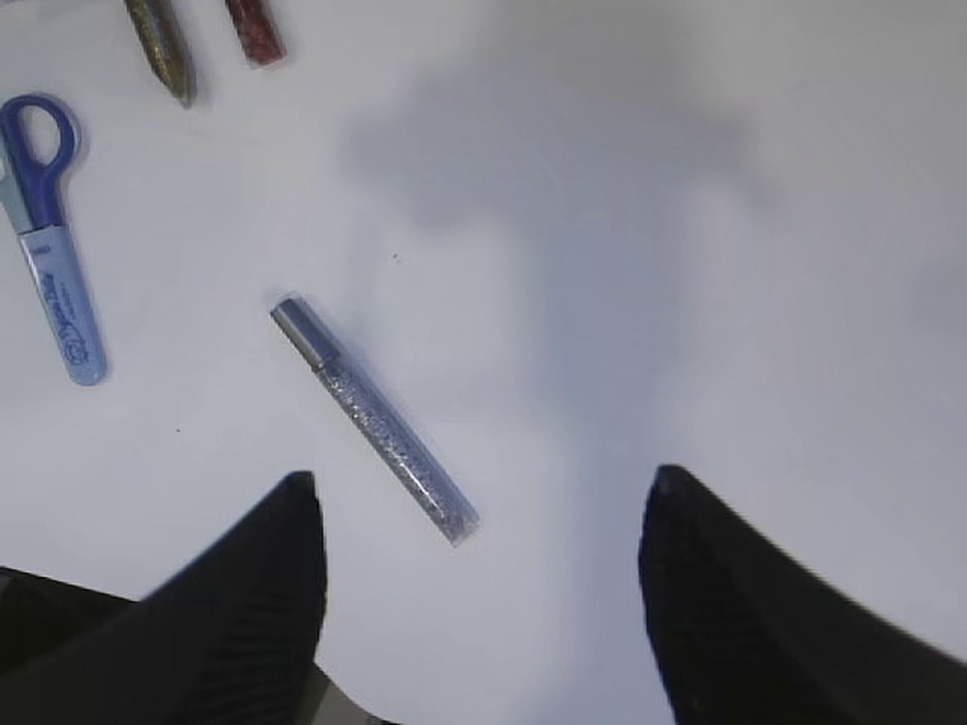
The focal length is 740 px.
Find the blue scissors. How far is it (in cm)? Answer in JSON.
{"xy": [27, 185], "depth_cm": 31.1}
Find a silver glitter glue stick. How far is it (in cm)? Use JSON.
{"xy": [378, 422], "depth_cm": 31.8}
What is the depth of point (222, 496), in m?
0.33
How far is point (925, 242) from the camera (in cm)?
32.6
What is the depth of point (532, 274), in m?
0.32
